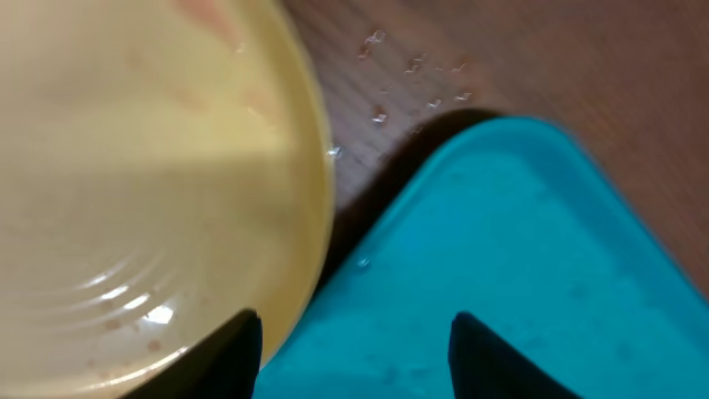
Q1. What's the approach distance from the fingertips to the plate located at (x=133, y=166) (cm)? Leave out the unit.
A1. 4.2

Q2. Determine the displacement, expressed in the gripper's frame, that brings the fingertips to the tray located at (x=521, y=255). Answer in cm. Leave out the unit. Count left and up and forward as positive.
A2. -8.1, -2.8, 7.4

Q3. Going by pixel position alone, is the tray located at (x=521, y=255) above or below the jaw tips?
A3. above

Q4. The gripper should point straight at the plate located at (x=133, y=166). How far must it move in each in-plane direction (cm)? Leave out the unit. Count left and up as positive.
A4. 7.4, 2.9

